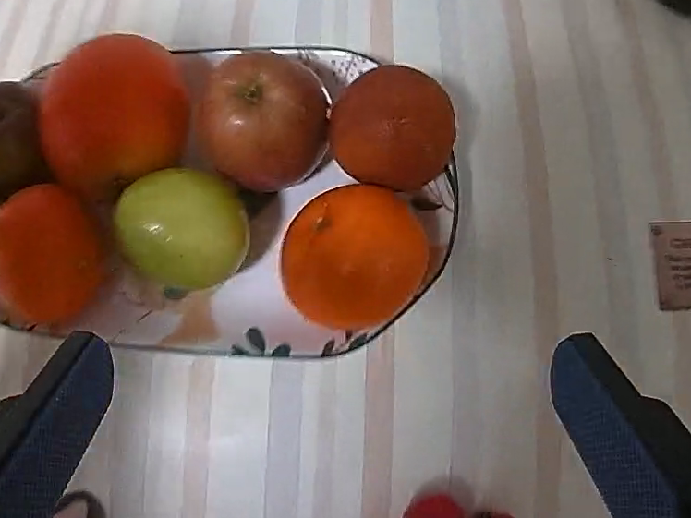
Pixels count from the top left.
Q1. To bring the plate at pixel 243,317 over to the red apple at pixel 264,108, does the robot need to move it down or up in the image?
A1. up

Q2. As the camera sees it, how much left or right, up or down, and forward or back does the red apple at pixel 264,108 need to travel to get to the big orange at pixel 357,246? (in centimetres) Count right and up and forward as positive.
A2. (3.8, -5.5, -2.0)

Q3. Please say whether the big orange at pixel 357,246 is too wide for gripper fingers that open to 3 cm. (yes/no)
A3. Yes.

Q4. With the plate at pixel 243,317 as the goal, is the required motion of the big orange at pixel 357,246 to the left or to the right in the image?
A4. left

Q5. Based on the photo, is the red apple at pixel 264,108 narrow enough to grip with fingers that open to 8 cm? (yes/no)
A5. Yes.

